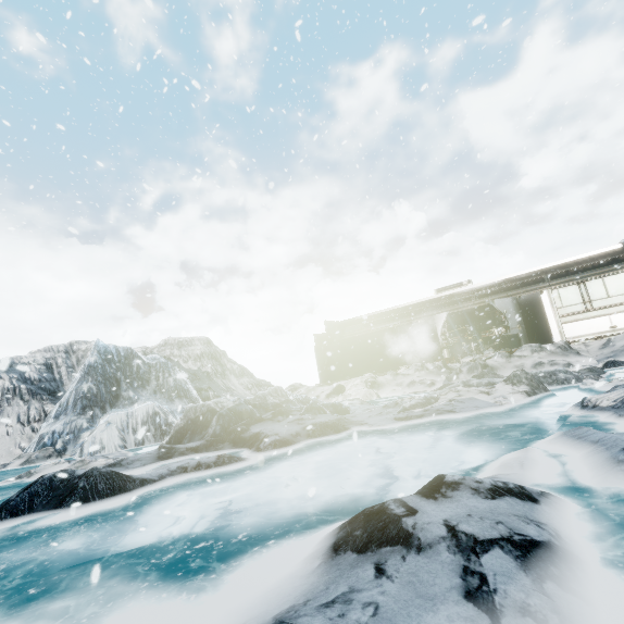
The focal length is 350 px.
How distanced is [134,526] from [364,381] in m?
13.7

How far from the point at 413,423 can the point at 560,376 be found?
4818 millimetres

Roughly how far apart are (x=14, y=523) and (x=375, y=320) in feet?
70.1

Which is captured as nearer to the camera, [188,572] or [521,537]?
[521,537]

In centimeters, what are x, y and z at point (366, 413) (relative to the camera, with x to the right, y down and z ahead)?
(141, 265, 891)

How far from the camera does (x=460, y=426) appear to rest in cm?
599

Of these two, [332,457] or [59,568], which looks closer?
[59,568]

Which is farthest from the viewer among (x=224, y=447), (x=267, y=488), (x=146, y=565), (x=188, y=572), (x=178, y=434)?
(x=178, y=434)

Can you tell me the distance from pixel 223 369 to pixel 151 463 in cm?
1598

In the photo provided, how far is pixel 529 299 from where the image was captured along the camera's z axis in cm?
1811

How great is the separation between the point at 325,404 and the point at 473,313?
19.5 meters

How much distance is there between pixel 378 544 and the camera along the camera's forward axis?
1.84m

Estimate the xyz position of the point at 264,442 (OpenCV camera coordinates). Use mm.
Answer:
(-863, 2394, 6223)

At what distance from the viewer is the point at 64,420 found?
13431 millimetres

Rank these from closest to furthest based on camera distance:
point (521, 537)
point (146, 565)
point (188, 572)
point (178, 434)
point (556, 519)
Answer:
point (521, 537) < point (556, 519) < point (188, 572) < point (146, 565) < point (178, 434)

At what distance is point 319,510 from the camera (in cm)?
352

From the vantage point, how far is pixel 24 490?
4.42m

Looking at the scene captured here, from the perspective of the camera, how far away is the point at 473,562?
1.59 metres

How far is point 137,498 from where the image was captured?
444 cm

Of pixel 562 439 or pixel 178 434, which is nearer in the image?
pixel 562 439

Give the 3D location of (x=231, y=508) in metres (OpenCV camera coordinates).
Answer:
(-1.01, 2.44, 4.22)

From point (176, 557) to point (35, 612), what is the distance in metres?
0.95

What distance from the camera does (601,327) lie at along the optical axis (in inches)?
642
